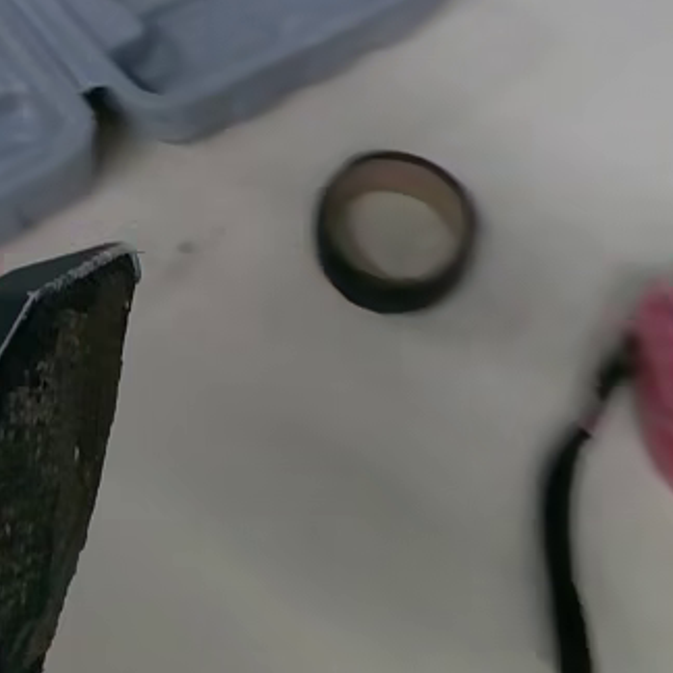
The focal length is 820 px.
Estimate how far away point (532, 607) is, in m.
0.166
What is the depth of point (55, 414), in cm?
7.4
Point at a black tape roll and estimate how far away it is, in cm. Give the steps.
Position in the image: (399, 173)
Endpoints: (316, 232), (474, 232)
Apparent span = 474 - 316 = 158 px
Physical span: about 4.1 cm
Distance from the camera = focal length * physical span / apparent span = 820 * 4.1 / 158 = 21.3 cm
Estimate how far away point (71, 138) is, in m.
0.210
